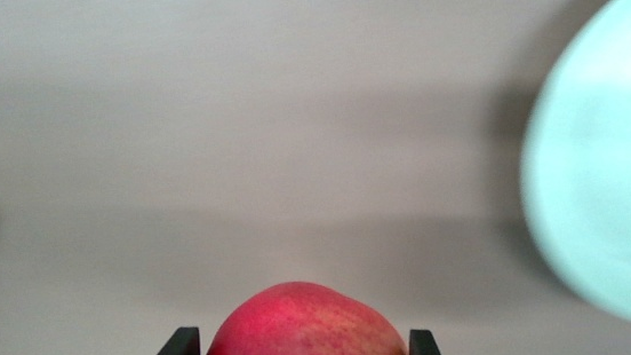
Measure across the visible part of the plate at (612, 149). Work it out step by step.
Physical size: about 18.9 cm
Opposite edges: (610, 2), (610, 310)
Size in the image = 310 - 2 = 308 px
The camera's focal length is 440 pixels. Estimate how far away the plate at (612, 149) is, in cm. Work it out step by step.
Distance from the camera = focal length * physical size / size in the image = 440 * 18.9 / 308 = 27.0 cm
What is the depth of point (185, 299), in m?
0.325
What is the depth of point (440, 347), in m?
0.322
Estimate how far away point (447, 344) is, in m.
0.321
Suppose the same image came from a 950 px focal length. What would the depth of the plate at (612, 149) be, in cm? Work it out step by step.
Distance from the camera = focal length * physical size / size in the image = 950 * 18.9 / 308 = 58.3 cm
